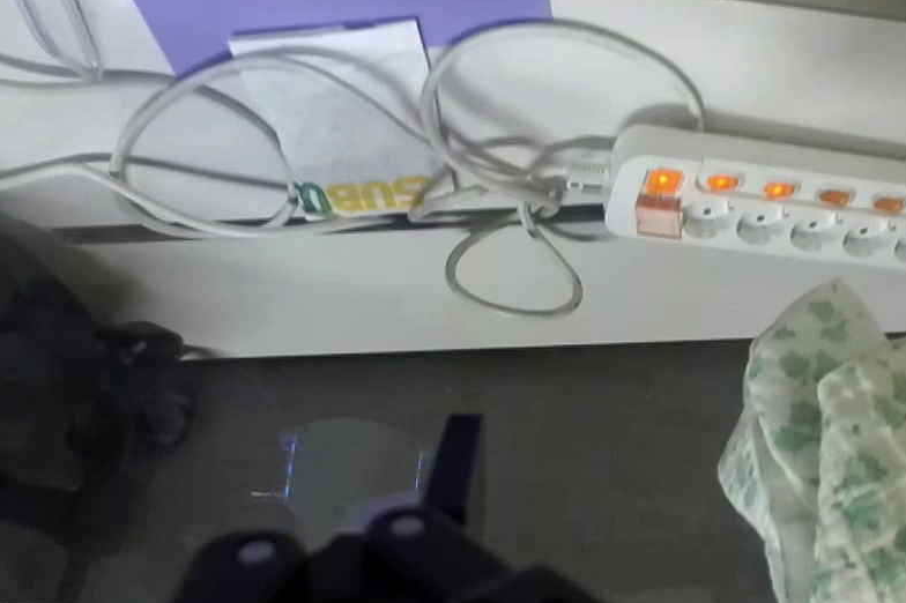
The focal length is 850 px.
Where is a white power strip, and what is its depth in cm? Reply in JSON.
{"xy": [715, 191], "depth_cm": 60.0}
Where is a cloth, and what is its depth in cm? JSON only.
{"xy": [854, 396], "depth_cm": 29.7}
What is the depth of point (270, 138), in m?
0.611
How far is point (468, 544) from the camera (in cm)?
11.2
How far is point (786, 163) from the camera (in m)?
0.594
